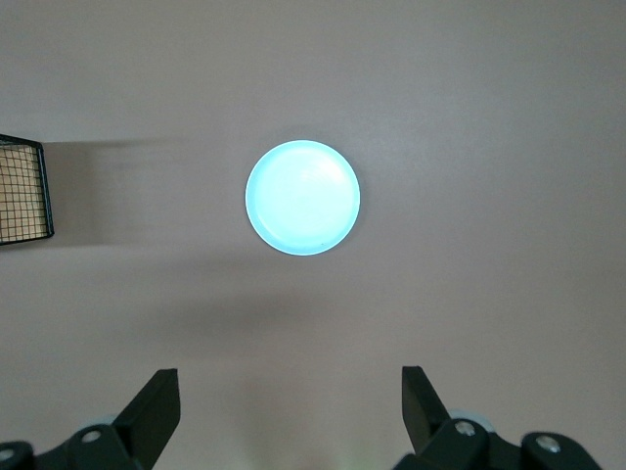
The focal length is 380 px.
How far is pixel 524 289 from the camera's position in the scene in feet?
2.10

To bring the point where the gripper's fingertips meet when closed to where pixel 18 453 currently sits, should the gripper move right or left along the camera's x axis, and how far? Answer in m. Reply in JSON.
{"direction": "left", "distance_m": 0.066}

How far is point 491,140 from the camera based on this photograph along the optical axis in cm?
61.2

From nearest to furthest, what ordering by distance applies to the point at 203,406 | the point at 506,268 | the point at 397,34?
the point at 397,34 → the point at 506,268 → the point at 203,406

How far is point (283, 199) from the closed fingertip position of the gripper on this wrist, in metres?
0.48

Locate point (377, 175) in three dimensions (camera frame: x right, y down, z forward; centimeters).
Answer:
(10.1, -10.0, 62.3)

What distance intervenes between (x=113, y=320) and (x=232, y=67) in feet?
1.57

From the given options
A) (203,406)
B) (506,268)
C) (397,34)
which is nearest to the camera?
(397,34)

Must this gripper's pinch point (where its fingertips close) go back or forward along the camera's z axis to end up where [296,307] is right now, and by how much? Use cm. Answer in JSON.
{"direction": "forward", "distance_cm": 48.9}

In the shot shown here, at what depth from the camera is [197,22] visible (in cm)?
60.0

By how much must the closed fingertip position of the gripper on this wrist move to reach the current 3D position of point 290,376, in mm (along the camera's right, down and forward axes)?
(-34, 188, 504)

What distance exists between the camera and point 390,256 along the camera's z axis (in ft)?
2.10

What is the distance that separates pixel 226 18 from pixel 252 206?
0.30m

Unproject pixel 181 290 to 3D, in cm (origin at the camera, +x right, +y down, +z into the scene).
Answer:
(-23.2, 9.3, 65.4)

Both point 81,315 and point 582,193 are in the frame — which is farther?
point 81,315

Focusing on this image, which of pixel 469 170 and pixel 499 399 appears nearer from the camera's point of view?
pixel 469 170

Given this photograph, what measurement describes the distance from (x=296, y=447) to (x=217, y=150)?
546 millimetres

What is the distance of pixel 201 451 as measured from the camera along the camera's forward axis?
27.15 inches

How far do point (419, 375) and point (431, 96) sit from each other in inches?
22.17

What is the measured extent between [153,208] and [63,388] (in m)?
0.37

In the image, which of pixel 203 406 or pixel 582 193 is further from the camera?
pixel 203 406

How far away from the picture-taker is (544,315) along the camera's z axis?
0.64 m

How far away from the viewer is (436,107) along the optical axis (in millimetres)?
607

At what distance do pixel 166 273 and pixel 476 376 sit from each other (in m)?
0.57

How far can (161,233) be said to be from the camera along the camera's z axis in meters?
0.64

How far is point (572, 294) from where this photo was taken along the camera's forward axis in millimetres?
638

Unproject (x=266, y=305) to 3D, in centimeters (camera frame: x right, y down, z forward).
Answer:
(-8.4, 11.8, 65.4)
